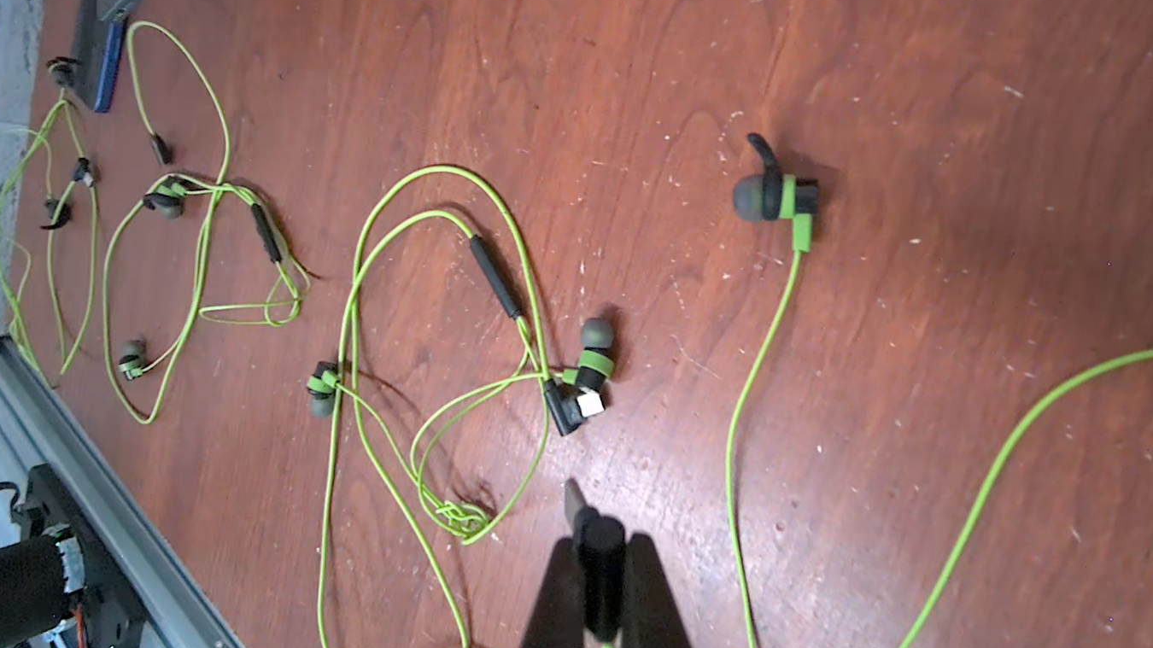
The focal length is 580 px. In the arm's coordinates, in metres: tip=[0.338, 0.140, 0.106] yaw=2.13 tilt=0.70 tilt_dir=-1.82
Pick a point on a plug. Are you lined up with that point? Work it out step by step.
Plug: at (599, 558)
Spot straight below the gripper: (765, 427)
Offset right in the image ~ 0.004 m
Offset up in the image ~ 0.008 m (measured parallel to the ground, though from here the point appears below the landing spot)
Image right, in the arm's axes = (cos(yaw), sin(yaw)) = (cos(2.13), sin(2.13)) = (-0.531, 0.848)
Image up, in the arm's axes = (-sin(yaw), cos(yaw)) = (-0.848, -0.531)
Move = offset right * image right + offset up * image up = 0.004 * (-0.531, 0.848) + 0.008 * (-0.848, -0.531) = (-0.009, -0.001) m
Goal = tip + move = (0.338, 0.140) + (-0.009, -0.001) = (0.329, 0.139) m
Length of the move = sqrt((-0.009)**2 + (-0.001)**2) = 0.009 m
Lined up (within 0.02 m)? 0.009 < 0.02, so yes
